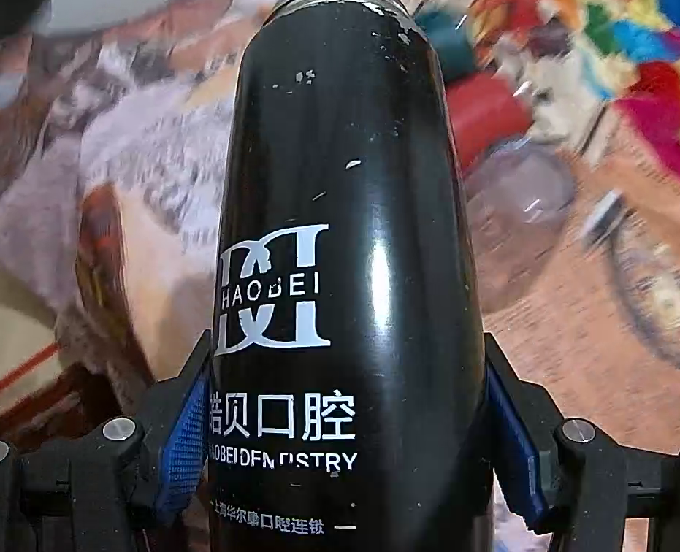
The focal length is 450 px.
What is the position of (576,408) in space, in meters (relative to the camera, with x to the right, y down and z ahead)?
(0.134, 0.079, 0.226)

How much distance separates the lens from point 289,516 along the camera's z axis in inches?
2.81

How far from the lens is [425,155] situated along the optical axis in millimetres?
91

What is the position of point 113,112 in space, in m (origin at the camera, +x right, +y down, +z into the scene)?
(-0.203, -0.140, 0.346)

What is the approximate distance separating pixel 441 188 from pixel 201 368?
66mm

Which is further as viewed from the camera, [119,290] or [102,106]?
[102,106]

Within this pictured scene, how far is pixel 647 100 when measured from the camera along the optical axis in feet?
1.443

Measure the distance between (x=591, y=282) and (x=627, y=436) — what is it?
0.102 meters

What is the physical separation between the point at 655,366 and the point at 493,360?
221 mm

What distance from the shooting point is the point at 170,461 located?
0.074 meters

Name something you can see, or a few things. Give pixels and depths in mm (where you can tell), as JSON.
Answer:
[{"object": "black flask", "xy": [350, 256], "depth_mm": 81}, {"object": "glass dish", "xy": [664, 287]}]

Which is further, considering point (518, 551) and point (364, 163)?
point (518, 551)

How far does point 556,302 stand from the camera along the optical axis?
25.6 centimetres

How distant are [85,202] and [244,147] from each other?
0.813ft

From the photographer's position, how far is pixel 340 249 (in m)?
0.082

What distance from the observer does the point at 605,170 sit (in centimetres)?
41.8

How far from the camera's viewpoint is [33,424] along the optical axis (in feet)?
1.405

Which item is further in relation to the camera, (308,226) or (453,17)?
(453,17)
